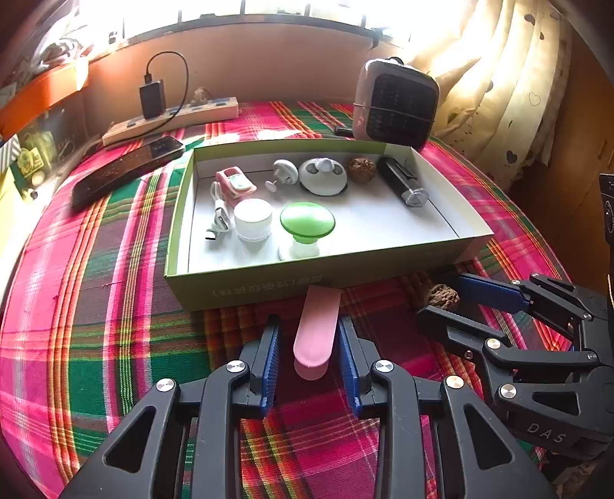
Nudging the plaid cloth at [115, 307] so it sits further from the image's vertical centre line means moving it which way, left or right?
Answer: left
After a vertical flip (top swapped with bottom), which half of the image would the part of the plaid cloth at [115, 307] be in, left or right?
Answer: left
